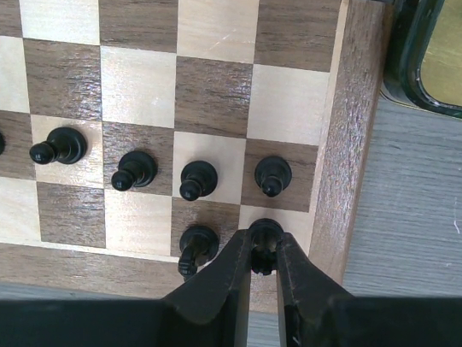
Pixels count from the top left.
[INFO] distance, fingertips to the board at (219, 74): 68 mm.
